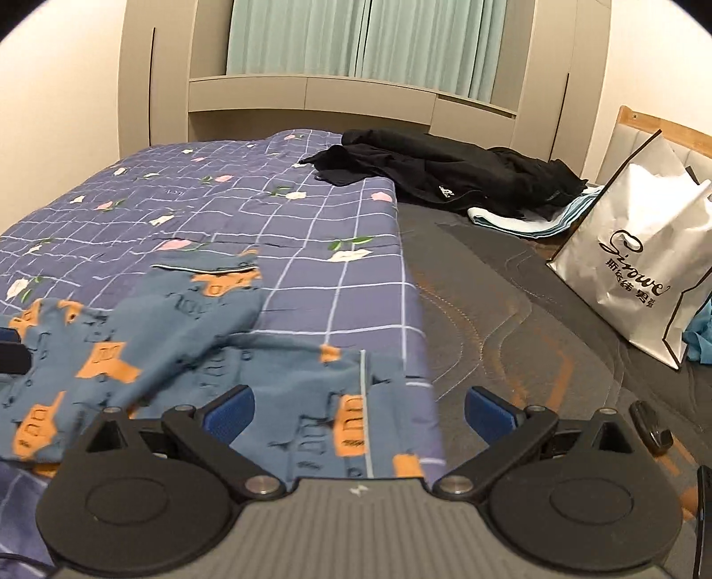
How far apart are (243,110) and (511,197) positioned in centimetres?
161.6

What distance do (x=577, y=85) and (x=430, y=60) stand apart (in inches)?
36.83

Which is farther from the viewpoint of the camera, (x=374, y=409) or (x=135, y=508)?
(x=374, y=409)

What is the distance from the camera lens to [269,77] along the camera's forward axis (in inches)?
54.37

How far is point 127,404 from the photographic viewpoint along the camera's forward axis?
0.19 metres

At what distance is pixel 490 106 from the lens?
1.46 m

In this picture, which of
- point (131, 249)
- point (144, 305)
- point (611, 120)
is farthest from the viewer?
point (611, 120)

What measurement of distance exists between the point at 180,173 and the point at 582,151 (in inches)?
81.85

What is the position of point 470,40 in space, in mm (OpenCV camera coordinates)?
(716, -1749, 1519)

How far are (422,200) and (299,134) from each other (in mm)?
627

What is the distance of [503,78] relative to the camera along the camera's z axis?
5.094ft

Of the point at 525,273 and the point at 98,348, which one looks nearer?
the point at 98,348

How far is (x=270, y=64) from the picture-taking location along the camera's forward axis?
5.475 ft

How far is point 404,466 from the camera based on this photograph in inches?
7.43

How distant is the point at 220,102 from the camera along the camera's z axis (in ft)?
4.74

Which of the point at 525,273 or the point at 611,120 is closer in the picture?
the point at 525,273

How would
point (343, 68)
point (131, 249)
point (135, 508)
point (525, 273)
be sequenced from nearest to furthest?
point (135, 508)
point (131, 249)
point (525, 273)
point (343, 68)

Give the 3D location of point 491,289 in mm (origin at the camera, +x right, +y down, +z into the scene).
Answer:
(202, -33, 483)

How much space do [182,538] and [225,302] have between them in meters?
0.28

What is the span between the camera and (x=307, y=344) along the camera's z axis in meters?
0.28

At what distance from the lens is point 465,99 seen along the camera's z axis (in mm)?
1451

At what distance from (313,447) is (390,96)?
173.7 cm

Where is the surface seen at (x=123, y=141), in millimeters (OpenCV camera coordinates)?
(-1499, -1066, 1487)
